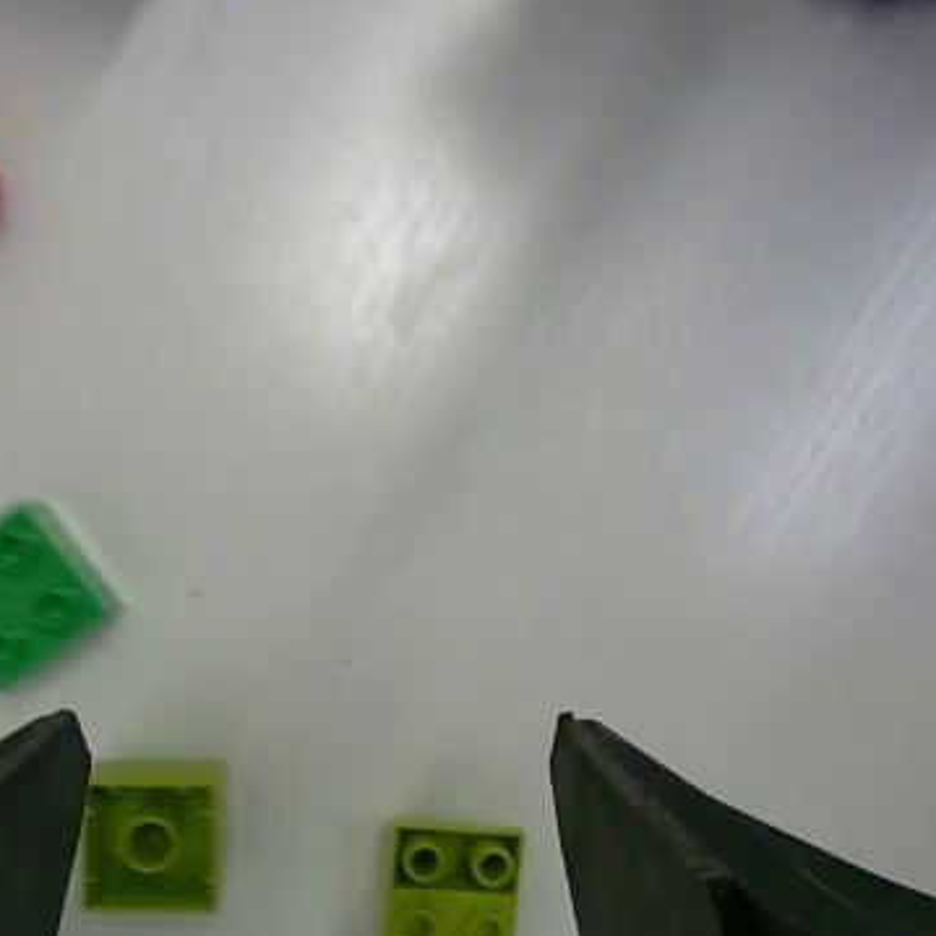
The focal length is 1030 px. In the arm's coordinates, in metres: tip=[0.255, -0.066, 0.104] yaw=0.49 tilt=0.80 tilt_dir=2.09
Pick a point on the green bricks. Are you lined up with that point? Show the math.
Green bricks: at (19, 595)
Going straight down, the gripper lands at: (342, 663)
Error right in the image ~ -0.072 m
Error up in the image ~ 0.019 m
Image right, in the arm's axes = (cos(yaw), sin(yaw)) = (cos(0.49), sin(0.49)) = (0.882, 0.471)
Image up, in the arm's axes = (-sin(yaw), cos(yaw)) = (-0.471, 0.882)
Move = error right * image right + error up * image up = -0.072 * (0.882, 0.471) + 0.019 * (-0.471, 0.882) = (-0.072, -0.017) m
Goal = tip + move = (0.255, -0.066) + (-0.072, -0.017) = (0.183, -0.083) m
Length of the move = sqrt((-0.072)**2 + (-0.017)**2) = 0.074 m
Lined up (within 0.02 m)? 0.074 >= 0.02, so no
